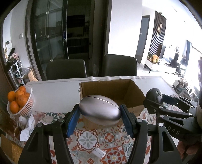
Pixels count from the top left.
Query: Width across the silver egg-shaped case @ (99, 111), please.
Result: 0.040 m
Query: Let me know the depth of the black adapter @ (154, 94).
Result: 0.134 m
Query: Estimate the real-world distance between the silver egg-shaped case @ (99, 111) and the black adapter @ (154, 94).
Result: 0.124 m
